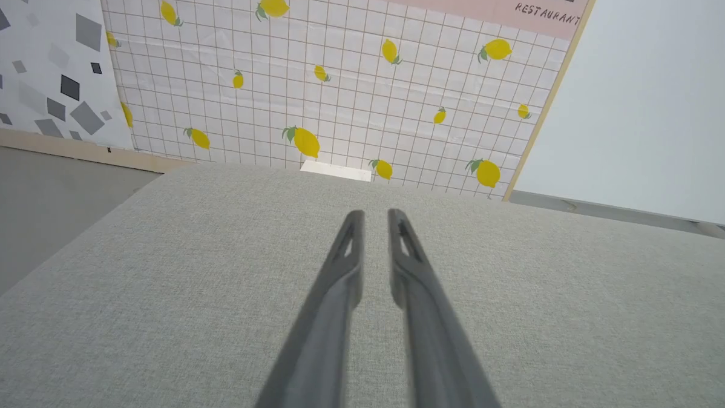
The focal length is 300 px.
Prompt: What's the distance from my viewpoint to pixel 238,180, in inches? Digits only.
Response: 16.4

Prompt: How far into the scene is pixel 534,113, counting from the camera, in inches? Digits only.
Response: 34.0

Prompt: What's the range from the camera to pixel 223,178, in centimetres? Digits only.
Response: 41.6

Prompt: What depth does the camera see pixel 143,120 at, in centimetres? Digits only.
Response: 94.3

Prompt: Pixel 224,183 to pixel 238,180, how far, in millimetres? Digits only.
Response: 19

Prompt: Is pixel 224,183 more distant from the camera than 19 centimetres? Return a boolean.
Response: True

